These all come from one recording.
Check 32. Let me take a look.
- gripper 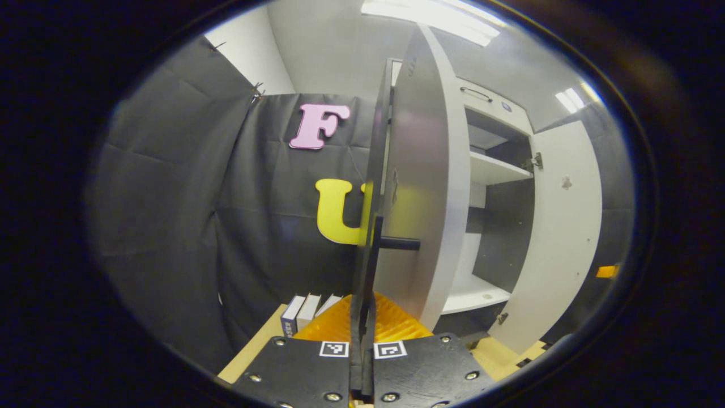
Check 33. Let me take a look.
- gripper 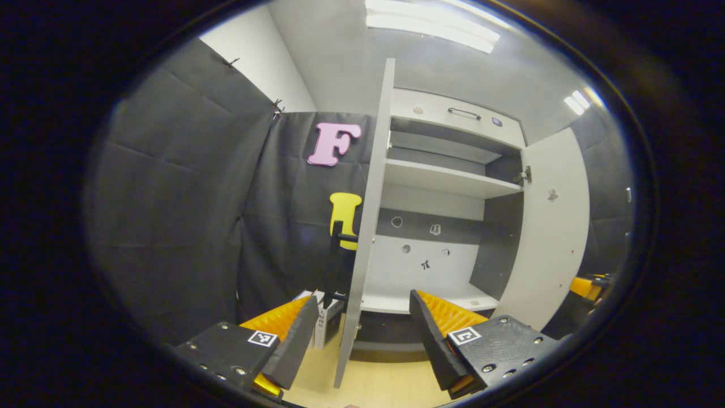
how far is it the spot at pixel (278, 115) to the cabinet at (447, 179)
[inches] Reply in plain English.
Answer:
The distance is about 18.6 inches.
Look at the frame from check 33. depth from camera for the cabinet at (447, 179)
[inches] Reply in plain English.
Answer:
Somewhere near 8.6 inches.
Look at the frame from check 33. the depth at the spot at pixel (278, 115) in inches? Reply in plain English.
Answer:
Maybe 16.3 inches.
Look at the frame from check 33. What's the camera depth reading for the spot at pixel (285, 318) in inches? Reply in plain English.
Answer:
Roughly 3.6 inches.
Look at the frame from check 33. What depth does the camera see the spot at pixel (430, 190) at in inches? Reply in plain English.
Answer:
Estimated at 12.2 inches.
